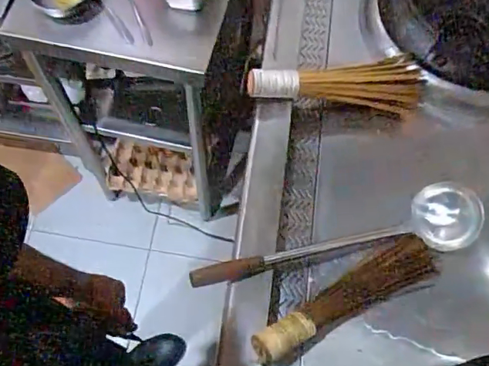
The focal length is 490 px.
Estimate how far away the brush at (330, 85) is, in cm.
88.8
